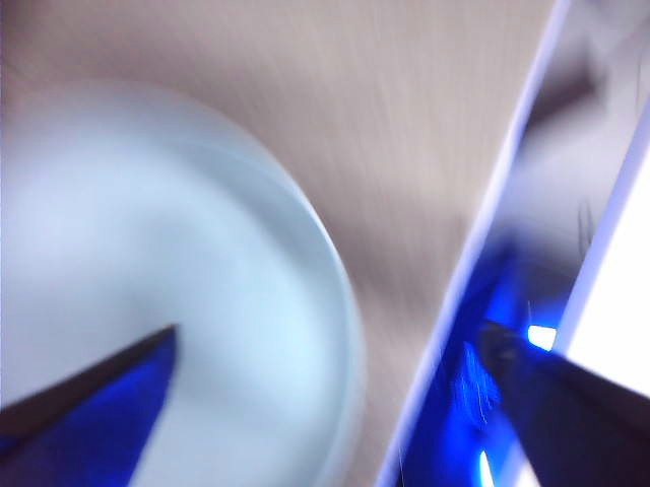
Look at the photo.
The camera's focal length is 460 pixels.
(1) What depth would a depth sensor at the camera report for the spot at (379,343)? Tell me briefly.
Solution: 20.9 centimetres from the camera.
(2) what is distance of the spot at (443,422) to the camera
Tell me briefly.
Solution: 8.0 centimetres from the camera.
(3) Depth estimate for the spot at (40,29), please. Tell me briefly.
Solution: The camera is 24.7 centimetres from the spot at (40,29).
